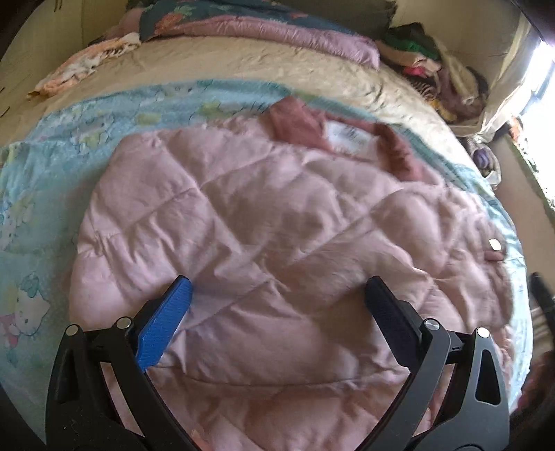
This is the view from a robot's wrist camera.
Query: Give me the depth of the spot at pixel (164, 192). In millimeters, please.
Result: 122 mm
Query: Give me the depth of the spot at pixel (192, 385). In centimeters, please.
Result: 7.3 cm
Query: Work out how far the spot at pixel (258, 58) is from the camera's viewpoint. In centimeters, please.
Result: 49.7 cm
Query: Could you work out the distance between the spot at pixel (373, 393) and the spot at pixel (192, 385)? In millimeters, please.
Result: 88 mm
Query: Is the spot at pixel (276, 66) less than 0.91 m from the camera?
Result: Yes
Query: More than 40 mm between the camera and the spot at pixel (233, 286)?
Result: Yes
